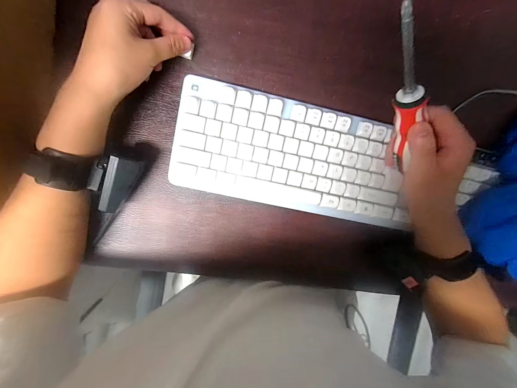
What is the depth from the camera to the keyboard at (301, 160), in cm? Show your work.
Opposite edges: (174, 131), (400, 177)
True size parallel to the image plane: about 29.2 cm
Apparent size = sqrt((400 - 174)^2 + (177 - 131)^2) = 231 px
Focal length: about 240 px
Distance = focal length * true size / apparent size = 240 * 29.2 / 231 = 30.3 cm
